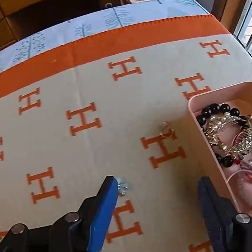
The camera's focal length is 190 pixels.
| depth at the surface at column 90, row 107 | 28 centimetres |
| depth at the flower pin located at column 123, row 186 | 22 centimetres |
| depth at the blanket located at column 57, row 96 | 30 centimetres |
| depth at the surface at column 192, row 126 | 22 centimetres |
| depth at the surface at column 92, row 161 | 24 centimetres |
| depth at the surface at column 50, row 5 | 77 centimetres |
